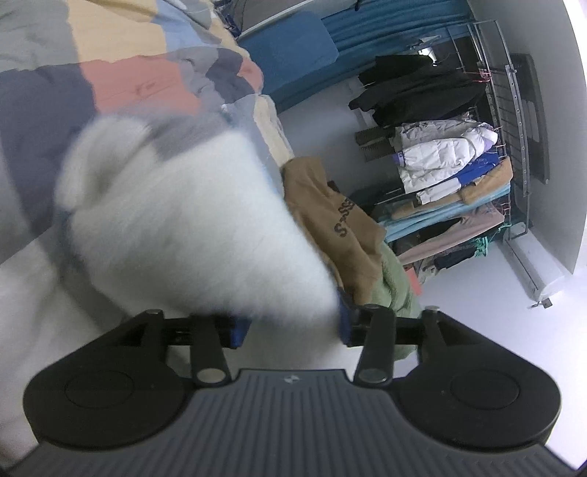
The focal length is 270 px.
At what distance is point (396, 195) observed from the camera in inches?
72.30

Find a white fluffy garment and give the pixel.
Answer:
(191, 228)

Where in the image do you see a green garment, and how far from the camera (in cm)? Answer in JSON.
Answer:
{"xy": [396, 290], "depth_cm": 94.3}

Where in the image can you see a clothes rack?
[515, 98]

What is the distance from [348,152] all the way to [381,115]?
973mm

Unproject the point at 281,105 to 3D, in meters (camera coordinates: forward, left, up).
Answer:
(2.324, 0.114, 1.133)

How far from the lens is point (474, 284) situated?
7.189 ft

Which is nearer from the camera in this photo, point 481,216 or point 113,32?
point 113,32

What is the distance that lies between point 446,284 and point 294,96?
2.301 metres

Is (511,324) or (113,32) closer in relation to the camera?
(113,32)

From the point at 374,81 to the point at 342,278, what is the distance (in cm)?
186.6

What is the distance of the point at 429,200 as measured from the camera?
5.118 ft

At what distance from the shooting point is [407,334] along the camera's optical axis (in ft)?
0.293

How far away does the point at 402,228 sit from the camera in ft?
6.214

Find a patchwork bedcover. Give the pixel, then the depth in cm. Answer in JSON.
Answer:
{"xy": [128, 73], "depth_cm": 33.2}

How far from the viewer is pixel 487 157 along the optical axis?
57.07 inches

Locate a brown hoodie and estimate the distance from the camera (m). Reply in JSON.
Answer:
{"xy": [330, 217], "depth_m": 0.764}

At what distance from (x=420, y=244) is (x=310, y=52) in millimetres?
1549

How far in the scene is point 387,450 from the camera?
0.118ft

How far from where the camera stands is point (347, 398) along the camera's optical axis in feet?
0.169

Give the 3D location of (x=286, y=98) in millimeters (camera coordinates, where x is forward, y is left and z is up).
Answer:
(2265, 63, 1181)
